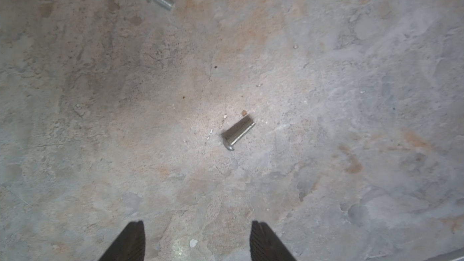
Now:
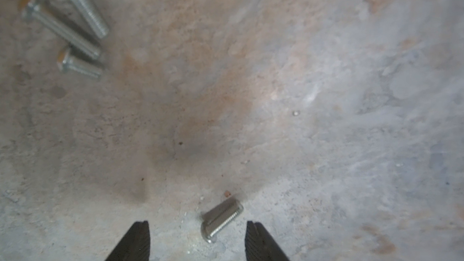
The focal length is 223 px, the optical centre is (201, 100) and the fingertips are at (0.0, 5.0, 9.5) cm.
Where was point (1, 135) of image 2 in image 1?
[85, 53]
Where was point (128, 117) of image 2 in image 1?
[182, 43]
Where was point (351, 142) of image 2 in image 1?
[330, 71]
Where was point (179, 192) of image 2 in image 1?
[209, 110]
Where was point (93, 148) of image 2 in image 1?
[152, 68]
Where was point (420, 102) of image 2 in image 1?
[373, 43]
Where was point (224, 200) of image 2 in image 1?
[241, 118]
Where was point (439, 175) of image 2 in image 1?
[388, 101]
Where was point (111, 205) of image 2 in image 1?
[156, 121]
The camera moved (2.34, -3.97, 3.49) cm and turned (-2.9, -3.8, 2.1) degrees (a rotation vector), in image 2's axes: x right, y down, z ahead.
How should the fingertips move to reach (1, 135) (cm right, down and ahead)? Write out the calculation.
Match in image 1: (85, 53)
Lens distortion: small
Without the rotation = (85, 53) rotated by (2.9, 3.8, -2.1) degrees = (100, 47)
Parallax in x = 100 - 1 = 99 px
Pixels from centre = 100 - 201 = -101 px
Depth = (focal length * move right - pixels from centre * move ahead) / parallax = (223 * 2.34 - (-101) * 3.49) / 99 = (521.82 - (-352.49)) / 99 = 874.31 / 99 = 8.8 cm
Right of the camera = (x - centre x) * depth / focal length = (1 - 201) * 8.8 / 223 = -7.9 cm
Down from the camera = (y - centre y) * depth / focal length = (135 - 100) * 8.8 / 223 = 1.4 cm
Offset = (right, down, depth) - fingertips = (-7.9, 1.4, 8.8) - (0.0, 5.0, 9.5) = (-7.9, -3.6, -0.7) cm
Between the fingers? no
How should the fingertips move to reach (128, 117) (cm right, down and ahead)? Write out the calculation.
Match in image 1: (182, 43)
Lens distortion: small
Without the rotation = (182, 43) rotated by (2.9, 3.8, -2.1) degrees = (194, 32)
Parallax in y = 32 - 117 = -85 px
Pixels from centre = 32 - 100 = -68 px
Depth = (focal length * move down - pixels from centre * move ahead) / parallax = (223 * (-3.97) - (-68) * 3.49) / (-85) = (-885.31 - (-237.32)) / (-85) = -647.99 / (-85) = 7.6 cm
Right of the camera = (x - centre x) * depth / focal length = (128 - 201) * 7.6 / 223 = -2.5 cm
Down from the camera = (y - centre y) * depth / focal length = (117 - 100) * 7.6 / 223 = 0.6 cm
Offset = (right, down, depth) - fingertips = (-2.5, 0.6, 7.6) - (0.0, 5.0, 9.5) = (-2.5, -4.4, -1.9) cm
Between the fingers? no
